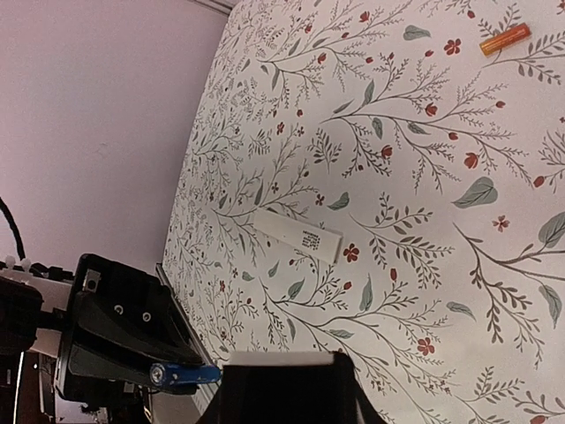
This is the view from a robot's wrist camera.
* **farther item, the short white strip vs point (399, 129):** short white strip
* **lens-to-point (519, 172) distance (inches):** 6
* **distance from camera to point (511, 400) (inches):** 5
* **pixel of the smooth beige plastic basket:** no smooth beige plastic basket visible
